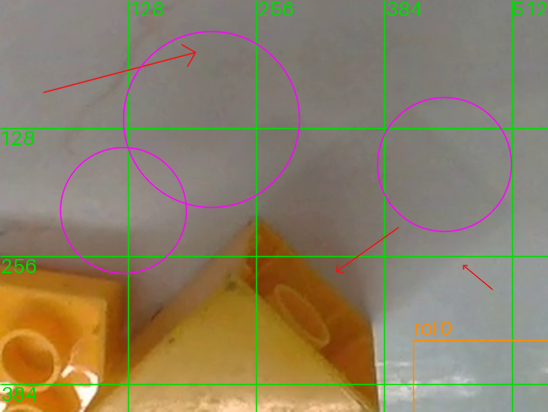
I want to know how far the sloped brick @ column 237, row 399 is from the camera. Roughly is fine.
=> 11 cm or so.
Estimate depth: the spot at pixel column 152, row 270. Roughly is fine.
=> The depth is 14 cm.
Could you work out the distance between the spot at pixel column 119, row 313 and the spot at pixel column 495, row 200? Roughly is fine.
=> I get 7 cm.
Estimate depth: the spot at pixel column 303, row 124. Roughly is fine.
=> About 13 cm.
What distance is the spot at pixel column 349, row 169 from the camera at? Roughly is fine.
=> 13 cm.
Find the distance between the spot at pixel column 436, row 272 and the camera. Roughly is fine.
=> Around 14 cm.
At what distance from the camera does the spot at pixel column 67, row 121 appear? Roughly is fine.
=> Somewhere near 14 cm.
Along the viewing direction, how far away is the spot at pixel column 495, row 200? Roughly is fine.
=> The depth is 13 cm.
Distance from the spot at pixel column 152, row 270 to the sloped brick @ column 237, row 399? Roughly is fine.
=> 4 cm or so.
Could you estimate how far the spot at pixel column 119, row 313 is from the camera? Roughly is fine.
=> 14 cm or so.
